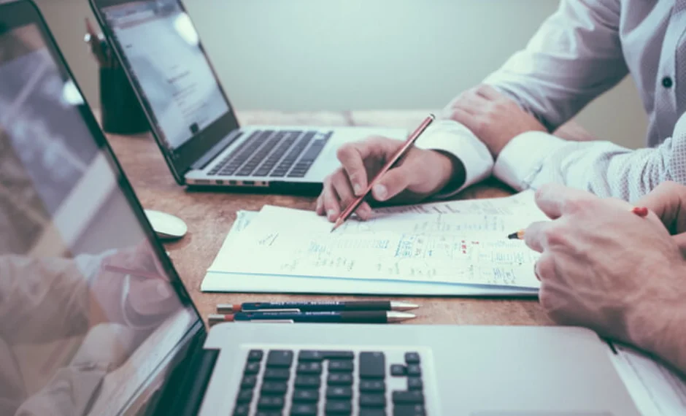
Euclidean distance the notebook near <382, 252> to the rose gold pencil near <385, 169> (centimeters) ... 11.2
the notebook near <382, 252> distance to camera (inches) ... 25.5
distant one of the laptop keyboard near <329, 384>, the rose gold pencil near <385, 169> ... rose gold pencil
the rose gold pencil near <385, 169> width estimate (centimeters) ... 0.6
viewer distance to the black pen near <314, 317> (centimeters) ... 56.4
